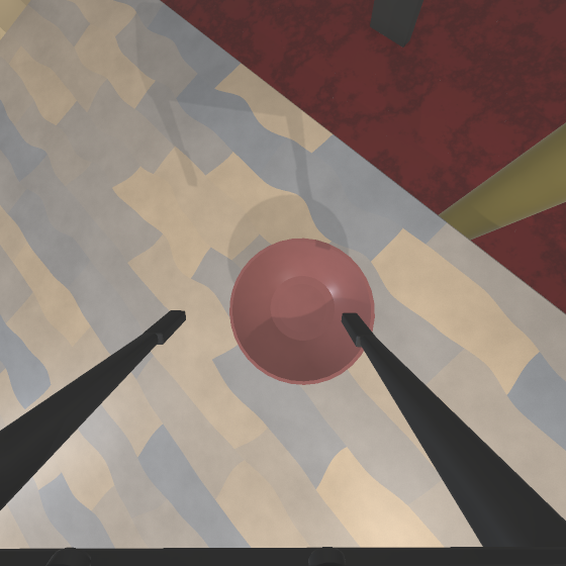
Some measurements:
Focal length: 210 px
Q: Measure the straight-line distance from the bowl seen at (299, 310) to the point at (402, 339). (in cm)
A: 10.7 centimeters
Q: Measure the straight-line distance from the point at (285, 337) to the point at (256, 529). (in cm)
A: 20.5 centimeters
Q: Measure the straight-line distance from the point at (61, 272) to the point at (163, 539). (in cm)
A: 35.7 centimeters
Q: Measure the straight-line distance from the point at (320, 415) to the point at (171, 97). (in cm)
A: 43.9 centimeters
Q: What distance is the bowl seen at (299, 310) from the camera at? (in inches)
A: 9.1 inches
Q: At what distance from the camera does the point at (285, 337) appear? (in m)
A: 0.230 meters
